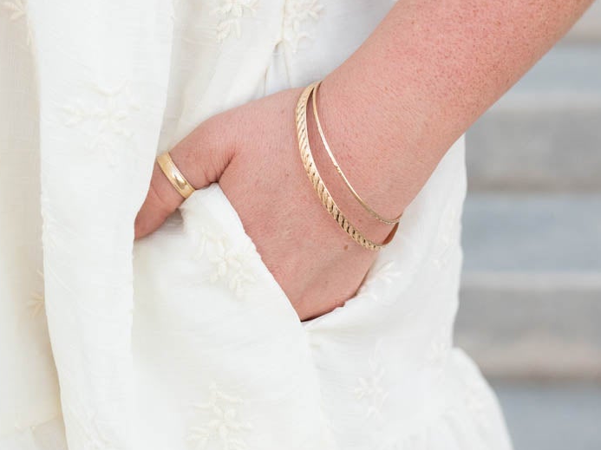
Q: What's the range from the camera to the gold bracelet seen at 317,179? Round it.
A: About 72 centimetres.
Q: Give the true size of the gold bracelet seen at 317,179 along its longest axis. Round it.
A: About 6 centimetres.
